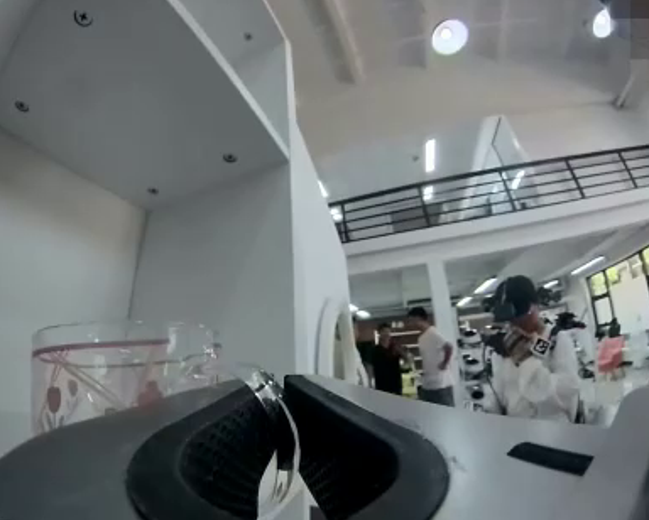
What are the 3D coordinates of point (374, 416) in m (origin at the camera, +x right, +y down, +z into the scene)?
(0.017, 0.050, 0.076)

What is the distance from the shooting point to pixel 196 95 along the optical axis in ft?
0.56

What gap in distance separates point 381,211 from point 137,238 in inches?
162.99

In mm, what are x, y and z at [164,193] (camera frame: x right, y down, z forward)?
(-207, -89, 287)

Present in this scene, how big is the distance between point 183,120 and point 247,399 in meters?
0.23

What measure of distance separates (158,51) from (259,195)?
6.53 inches

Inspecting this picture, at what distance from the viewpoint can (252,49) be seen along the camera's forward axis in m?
0.37

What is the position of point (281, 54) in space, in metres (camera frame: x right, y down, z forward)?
(-0.059, -0.344, 0.354)

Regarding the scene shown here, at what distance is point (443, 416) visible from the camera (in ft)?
0.23

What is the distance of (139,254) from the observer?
0.986ft

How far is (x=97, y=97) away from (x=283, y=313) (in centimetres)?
25.4

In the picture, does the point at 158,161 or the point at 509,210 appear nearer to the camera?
the point at 158,161

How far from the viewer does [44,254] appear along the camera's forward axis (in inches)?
6.97

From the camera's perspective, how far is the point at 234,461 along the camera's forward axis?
7.2cm

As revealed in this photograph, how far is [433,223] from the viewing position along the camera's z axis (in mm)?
3836

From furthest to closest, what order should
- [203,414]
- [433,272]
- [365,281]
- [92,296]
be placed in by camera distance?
1. [365,281]
2. [433,272]
3. [92,296]
4. [203,414]

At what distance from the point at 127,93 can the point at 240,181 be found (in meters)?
0.15

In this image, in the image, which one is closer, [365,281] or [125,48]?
[125,48]

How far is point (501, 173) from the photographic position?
3783 millimetres

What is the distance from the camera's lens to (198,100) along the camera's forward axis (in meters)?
0.18

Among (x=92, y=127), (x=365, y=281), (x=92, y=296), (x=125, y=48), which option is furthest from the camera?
(x=365, y=281)

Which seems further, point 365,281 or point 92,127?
point 365,281

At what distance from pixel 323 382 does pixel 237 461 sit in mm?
45
